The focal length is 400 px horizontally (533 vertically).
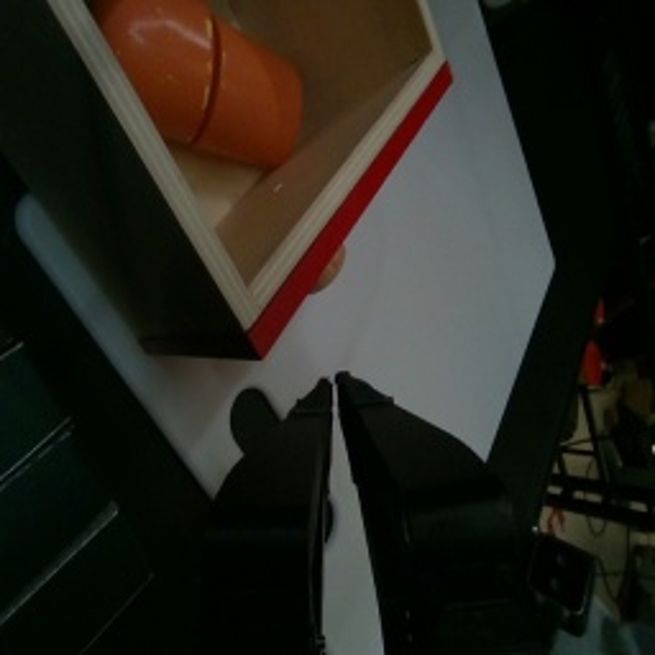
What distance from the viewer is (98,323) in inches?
6.11

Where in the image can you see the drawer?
[305,157]

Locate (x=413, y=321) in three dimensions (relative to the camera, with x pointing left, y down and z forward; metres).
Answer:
(-0.057, -0.005, 0.269)

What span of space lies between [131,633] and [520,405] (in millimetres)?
318

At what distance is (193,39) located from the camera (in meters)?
0.143

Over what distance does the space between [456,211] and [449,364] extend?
88 mm

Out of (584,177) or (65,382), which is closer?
(65,382)

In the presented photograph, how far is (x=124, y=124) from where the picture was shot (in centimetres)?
8.1

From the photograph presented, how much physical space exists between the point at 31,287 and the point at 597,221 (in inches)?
21.63

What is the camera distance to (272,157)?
7.12 inches

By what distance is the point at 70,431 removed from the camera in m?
0.117

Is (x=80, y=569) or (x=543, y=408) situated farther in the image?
(x=543, y=408)

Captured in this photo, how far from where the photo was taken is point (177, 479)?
6.85 inches

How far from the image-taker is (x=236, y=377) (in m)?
0.191

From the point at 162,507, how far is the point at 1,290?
3.37 inches

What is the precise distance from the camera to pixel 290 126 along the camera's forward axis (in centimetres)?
17.9

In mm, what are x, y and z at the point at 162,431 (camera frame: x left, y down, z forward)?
(70, 32, 169)

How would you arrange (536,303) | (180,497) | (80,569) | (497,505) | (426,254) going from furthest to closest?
(536,303)
(426,254)
(180,497)
(80,569)
(497,505)
